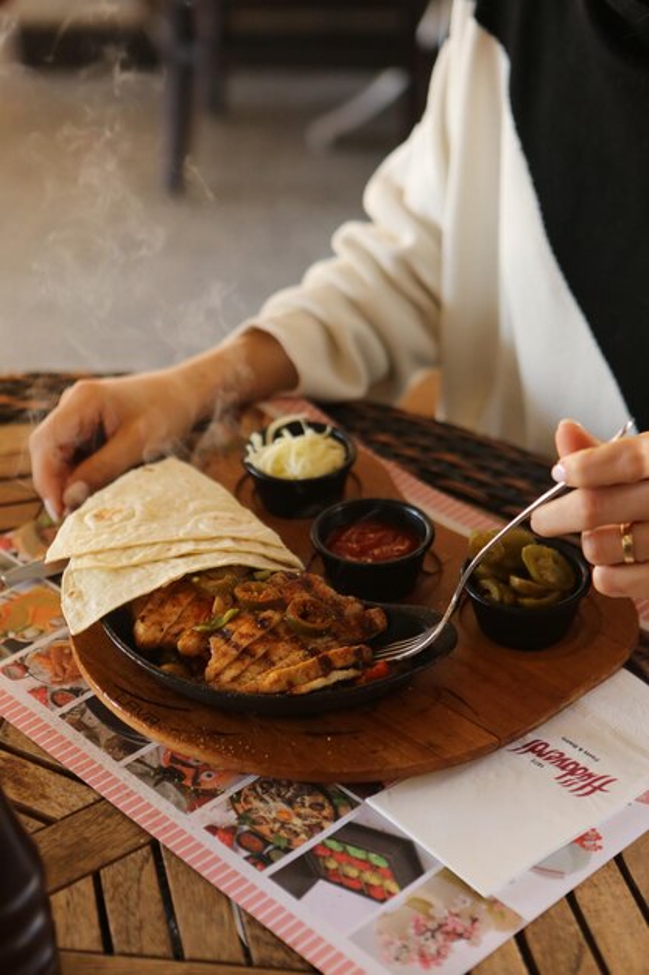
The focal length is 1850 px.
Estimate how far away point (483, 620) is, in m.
1.15
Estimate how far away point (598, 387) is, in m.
1.43
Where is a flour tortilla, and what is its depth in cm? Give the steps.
Pixel: (154, 539)
Endpoints: (45, 558), (254, 517)
Size in the image = √((254 − 45)² + (558 − 517)²) = 213 px
Physical size ≈ 13.8 cm
Depth = focal length × physical size ÷ size in the image = 1850 × 13.8 ÷ 213 = 119.9 cm
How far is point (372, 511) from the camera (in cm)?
124.6
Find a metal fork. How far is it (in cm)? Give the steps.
Pixel: (477, 559)
Endpoints: (392, 659), (626, 422)
Size in the image = √((626 − 392)² + (659 − 422)²) = 333 px
Physical size ≈ 20.0 cm
Depth = focal length × physical size ÷ size in the image = 1850 × 20.0 ÷ 333 = 111.1 cm
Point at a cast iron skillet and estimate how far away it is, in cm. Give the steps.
Pixel: (313, 700)
Endpoints: (123, 653), (453, 647)
Size in the image = √((453 − 123)² + (653 − 647)²) = 330 px
Physical size ≈ 19.2 cm
Depth = focal length × physical size ÷ size in the image = 1850 × 19.2 ÷ 330 = 107.6 cm
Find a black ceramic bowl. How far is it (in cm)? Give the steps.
Pixel: (372, 570)
Endpoints: (312, 541), (425, 553)
Size in the image = √((425 − 312)² + (553 − 541)²) = 114 px
Physical size ≈ 7.4 cm
Depth = focal length × physical size ÷ size in the image = 1850 × 7.4 ÷ 114 = 120.1 cm
